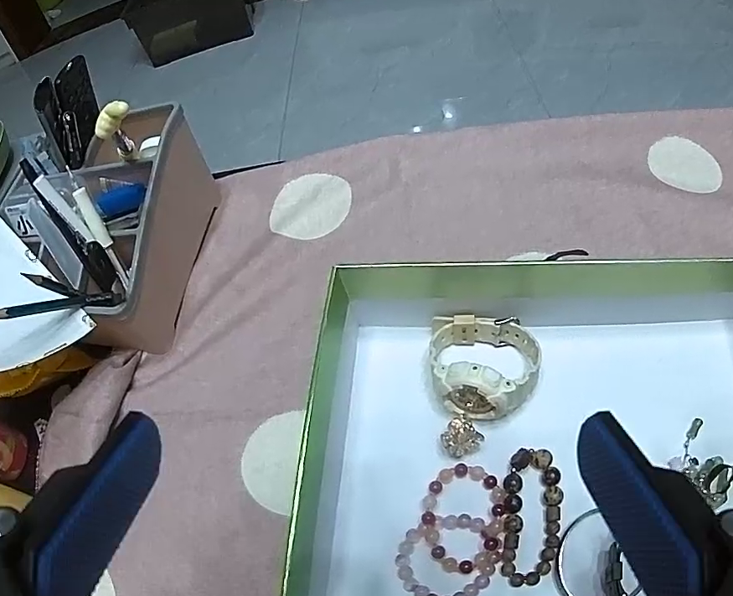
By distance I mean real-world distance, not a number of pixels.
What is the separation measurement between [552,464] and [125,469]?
25.3cm

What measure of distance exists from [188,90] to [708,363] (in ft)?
4.794

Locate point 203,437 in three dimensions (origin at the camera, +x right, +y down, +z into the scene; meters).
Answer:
(-0.109, 0.095, 0.327)

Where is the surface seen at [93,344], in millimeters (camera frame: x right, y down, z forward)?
(-208, 38, 353)

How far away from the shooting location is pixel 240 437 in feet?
1.062

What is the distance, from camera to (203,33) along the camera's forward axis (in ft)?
4.669

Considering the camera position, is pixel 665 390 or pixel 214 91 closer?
pixel 665 390

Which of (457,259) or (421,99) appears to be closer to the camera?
(457,259)

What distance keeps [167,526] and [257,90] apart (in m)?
1.225

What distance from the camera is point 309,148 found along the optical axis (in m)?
1.124

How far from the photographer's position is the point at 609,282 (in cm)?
27.4

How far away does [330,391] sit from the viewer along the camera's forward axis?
28.2cm

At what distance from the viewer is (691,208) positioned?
0.351 metres

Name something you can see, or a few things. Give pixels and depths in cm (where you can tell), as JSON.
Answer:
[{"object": "brown desk organiser", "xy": [150, 249], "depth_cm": 33.8}, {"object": "brown bead bracelet", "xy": [535, 517]}, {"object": "cream watch", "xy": [485, 370], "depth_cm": 27.4}, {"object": "pink bead bracelet", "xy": [447, 534]}]

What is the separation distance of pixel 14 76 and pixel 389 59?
6.033 ft

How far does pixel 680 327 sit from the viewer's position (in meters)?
0.302

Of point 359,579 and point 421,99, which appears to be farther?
point 421,99

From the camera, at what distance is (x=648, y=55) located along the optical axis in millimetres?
1134
